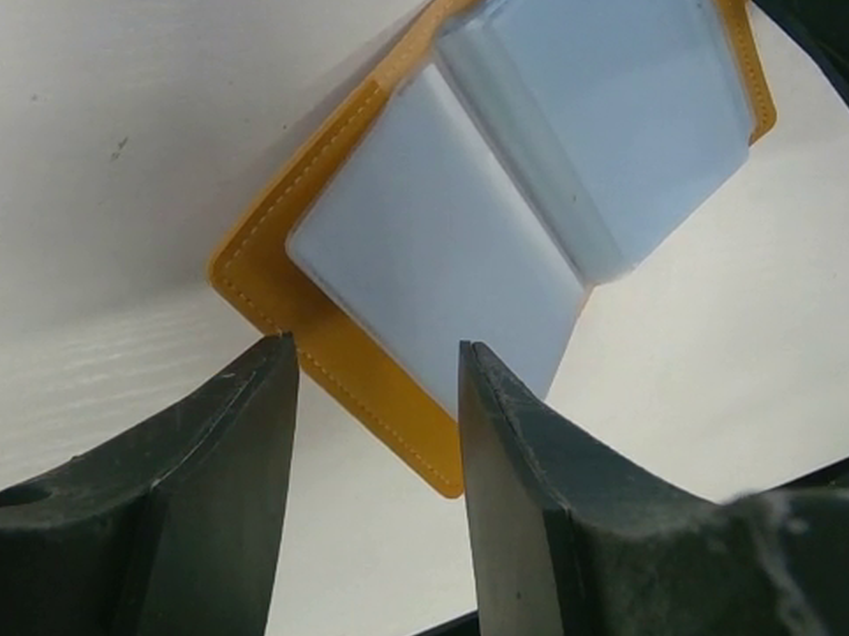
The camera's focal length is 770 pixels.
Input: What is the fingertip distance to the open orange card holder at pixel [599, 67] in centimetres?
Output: 10
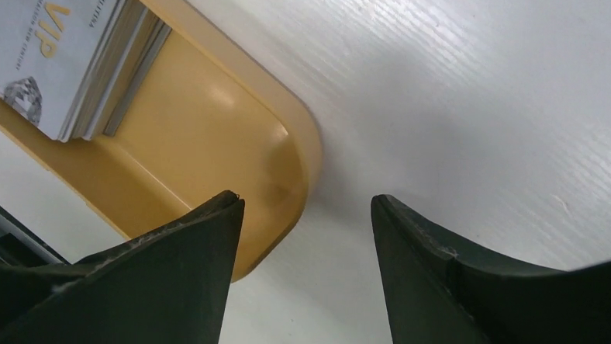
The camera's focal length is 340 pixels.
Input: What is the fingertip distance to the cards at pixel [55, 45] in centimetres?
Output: 13
